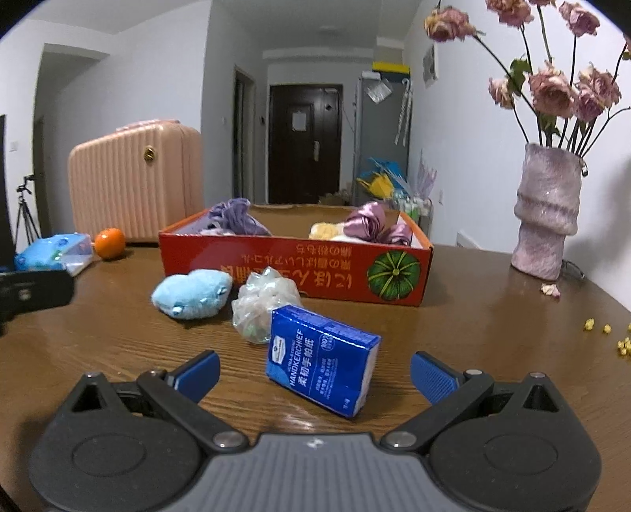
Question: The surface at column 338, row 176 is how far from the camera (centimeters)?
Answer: about 451.0cm

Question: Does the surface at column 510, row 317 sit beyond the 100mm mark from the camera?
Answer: yes

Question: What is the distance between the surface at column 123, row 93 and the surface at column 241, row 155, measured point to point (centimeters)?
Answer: about 182.6cm

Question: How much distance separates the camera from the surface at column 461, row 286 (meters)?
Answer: about 0.378m

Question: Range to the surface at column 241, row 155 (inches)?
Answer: about 140.2in

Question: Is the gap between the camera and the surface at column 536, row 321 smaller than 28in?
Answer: yes

